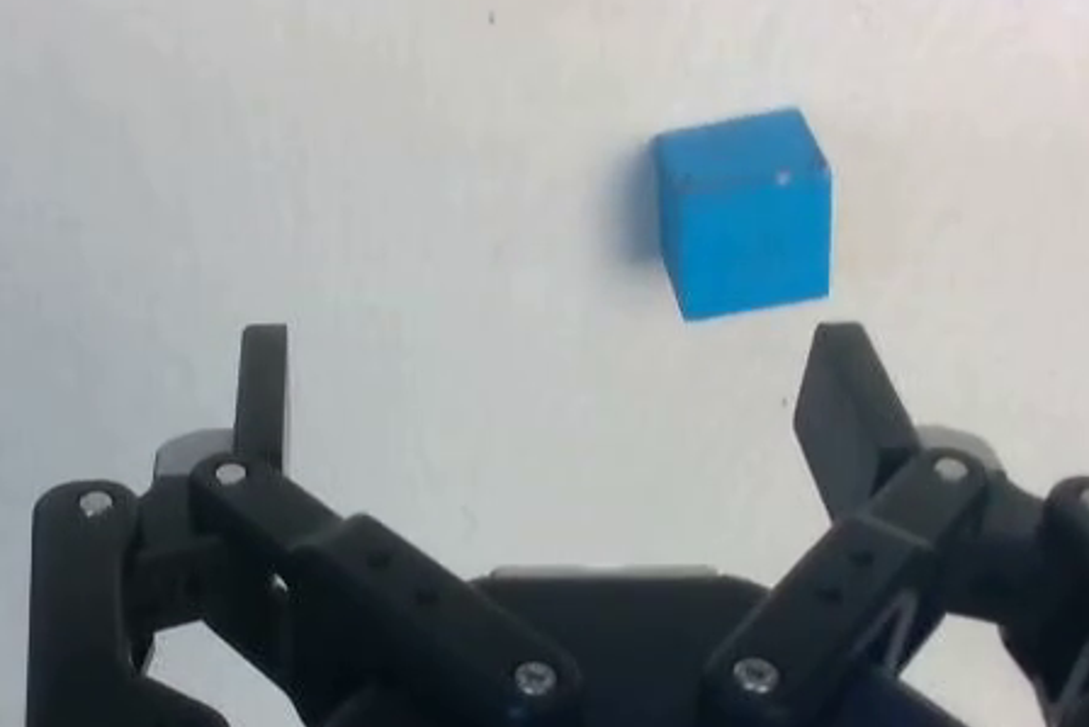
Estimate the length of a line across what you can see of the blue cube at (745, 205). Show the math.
Physical size: about 6.6 cm
Opposite edges: (730, 120), (763, 307)
Size in the image = sqrt((763 - 730)^2 + (307 - 120)^2) = 190 px
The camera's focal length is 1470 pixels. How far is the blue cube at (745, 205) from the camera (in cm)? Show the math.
Distance from the camera = focal length * physical size / size in the image = 1470 * 6.6 / 190 = 51.1 cm
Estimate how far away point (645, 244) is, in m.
0.552
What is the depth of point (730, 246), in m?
0.504
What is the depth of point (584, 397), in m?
0.596
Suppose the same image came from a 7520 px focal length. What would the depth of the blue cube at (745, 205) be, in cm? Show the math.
Distance from the camera = focal length * physical size / size in the image = 7520 * 6.6 / 190 = 261.2 cm
